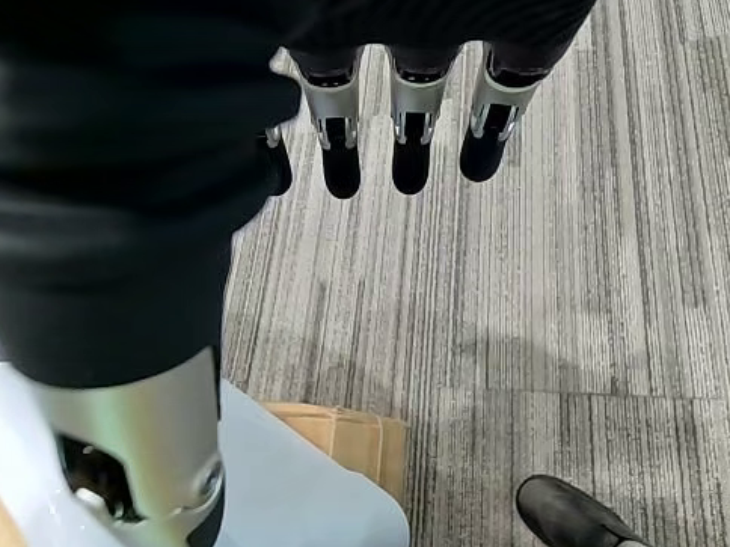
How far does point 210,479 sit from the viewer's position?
8.7 cm

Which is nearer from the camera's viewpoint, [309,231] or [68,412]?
[68,412]

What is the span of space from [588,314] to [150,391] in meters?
0.583

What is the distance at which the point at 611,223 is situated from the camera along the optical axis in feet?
1.928

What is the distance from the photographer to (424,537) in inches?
22.33

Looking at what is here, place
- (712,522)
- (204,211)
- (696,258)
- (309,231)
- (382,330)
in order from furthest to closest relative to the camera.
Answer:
(309,231), (382,330), (696,258), (712,522), (204,211)

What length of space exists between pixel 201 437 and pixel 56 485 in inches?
4.94

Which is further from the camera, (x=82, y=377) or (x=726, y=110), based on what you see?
(x=726, y=110)

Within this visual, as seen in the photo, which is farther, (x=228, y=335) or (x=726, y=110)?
(x=228, y=335)

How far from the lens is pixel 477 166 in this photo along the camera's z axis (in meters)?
0.174

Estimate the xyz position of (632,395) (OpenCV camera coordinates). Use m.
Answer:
(0.303, 0.138, 0.527)

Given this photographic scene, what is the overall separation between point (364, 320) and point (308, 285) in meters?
0.122

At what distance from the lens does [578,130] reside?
64.2cm

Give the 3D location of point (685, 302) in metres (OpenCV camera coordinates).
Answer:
(0.370, 0.033, 0.535)

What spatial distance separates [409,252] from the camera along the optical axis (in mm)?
685

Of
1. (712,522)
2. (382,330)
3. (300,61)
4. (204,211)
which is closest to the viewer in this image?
(204,211)

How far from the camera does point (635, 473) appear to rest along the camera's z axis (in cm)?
50.5

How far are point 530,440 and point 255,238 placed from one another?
550 millimetres

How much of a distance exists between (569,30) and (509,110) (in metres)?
0.058

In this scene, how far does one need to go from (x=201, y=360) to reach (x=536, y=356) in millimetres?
560

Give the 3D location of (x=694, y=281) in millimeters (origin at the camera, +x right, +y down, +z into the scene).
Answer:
(383, 9, 538)

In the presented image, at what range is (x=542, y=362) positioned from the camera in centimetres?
56.8

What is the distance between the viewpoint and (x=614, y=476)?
1.676 ft
